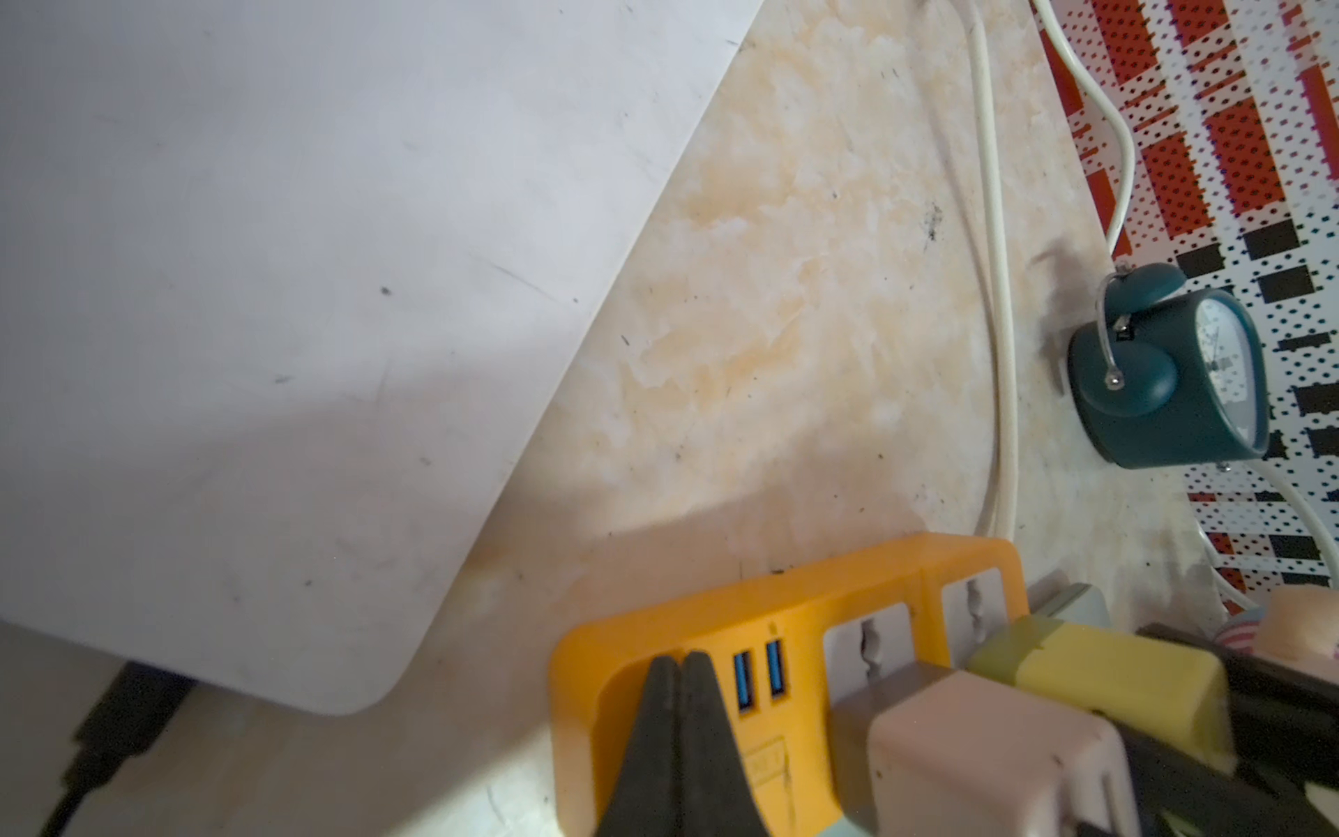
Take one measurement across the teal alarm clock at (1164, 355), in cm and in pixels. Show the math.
Physical span ~ 9.9 cm
Edges: (1158, 263), (1173, 464)
Apparent span = sqrt((1173 - 1158)**2 + (464 - 263)**2) = 202 px
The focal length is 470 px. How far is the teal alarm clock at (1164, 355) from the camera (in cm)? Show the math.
Distance = focal length * physical span / apparent span = 470 * 9.9 / 202 = 23.0 cm
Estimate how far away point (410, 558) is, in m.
0.092
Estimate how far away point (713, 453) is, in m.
0.146
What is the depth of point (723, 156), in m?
0.164
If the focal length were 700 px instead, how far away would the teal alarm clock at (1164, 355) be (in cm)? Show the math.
Distance = focal length * physical span / apparent span = 700 * 9.9 / 202 = 34.3 cm
